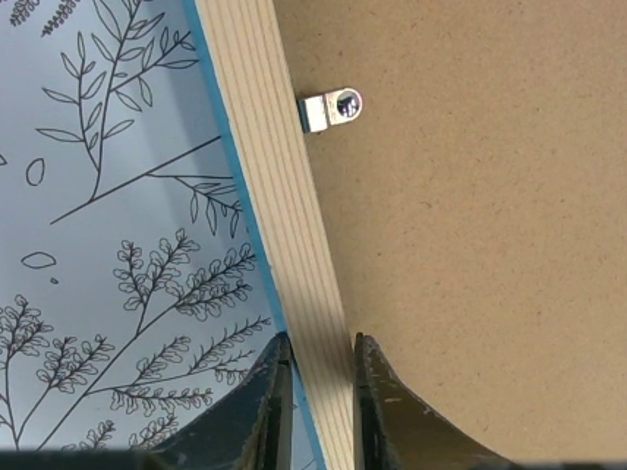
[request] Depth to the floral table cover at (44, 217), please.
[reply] 13.3 cm
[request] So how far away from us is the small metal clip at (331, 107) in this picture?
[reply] 13.4 cm
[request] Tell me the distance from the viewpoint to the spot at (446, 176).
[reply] 15.1 cm
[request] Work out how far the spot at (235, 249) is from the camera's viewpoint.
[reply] 14.8 cm
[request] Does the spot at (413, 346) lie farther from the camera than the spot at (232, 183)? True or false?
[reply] true
